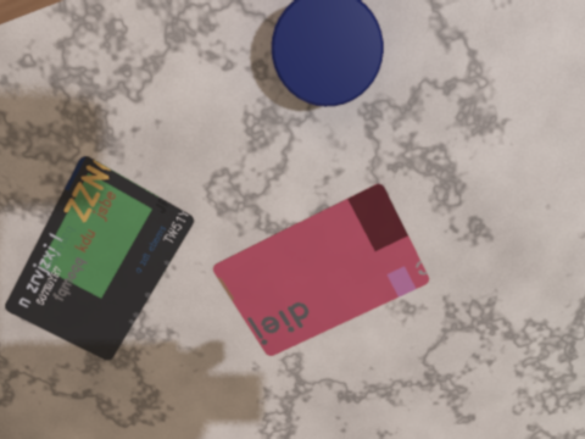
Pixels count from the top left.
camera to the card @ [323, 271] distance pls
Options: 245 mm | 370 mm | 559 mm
245 mm
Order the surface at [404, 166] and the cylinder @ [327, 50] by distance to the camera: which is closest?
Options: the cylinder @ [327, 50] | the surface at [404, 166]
the cylinder @ [327, 50]
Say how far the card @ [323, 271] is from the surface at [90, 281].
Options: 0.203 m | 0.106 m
0.106 m
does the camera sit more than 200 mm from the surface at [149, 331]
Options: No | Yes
Yes
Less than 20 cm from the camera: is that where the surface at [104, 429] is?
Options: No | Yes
No
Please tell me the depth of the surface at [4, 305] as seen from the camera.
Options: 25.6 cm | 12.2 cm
25.6 cm
